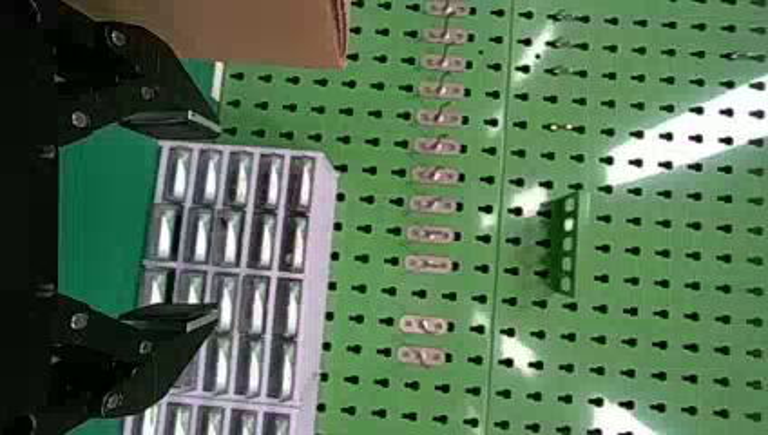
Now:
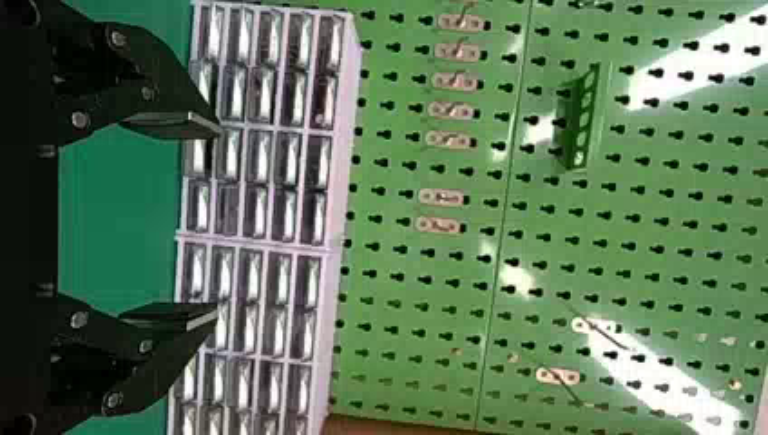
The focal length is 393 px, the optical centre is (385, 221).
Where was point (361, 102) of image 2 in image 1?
[337, 226]
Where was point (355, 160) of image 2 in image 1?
[332, 287]
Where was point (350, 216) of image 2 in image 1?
[326, 347]
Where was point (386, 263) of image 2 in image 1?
[367, 399]
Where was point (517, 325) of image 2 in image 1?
out of view
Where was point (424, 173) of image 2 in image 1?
[405, 299]
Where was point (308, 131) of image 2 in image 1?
[277, 274]
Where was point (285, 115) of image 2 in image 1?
[252, 257]
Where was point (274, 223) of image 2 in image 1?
[238, 375]
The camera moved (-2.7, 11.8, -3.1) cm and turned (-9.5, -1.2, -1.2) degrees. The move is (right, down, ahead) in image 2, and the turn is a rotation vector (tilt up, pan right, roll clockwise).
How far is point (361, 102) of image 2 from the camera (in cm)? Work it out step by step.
Same point in image 1: (337, 226)
Lens distortion: small
With the camera's turn undone = (337, 226) rotated by (9.5, 1.2, 1.2) degrees = (345, 159)
Parallax in y = 159 - 102 = 57 px
Pixels from centre = 159 - 221 = -62 px
Depth = (focal length * move down - pixels from centre * move ahead) / parallax = (393 * 11.8 - (-62) * (-3.1)) / 57 = (4637.4 - 192.2) / 57 = 4445.2 / 57 = 78.0 cm
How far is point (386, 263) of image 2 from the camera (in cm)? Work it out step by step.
Same point in image 1: (367, 399)
Lens distortion: small
With the camera's turn undone = (367, 399) rotated by (9.5, 1.2, 1.2) degrees = (373, 325)
Parallax in y = 325 - 263 = 62 px
Pixels from centre = 325 - 221 = 104 px
Depth = (focal length * move down - pixels from centre * move ahead) / parallax = (393 * 11.8 - 104 * (-3.1)) / 62 = (4637.4 - (-322.4)) / 62 = 4959.8 / 62 = 80.0 cm
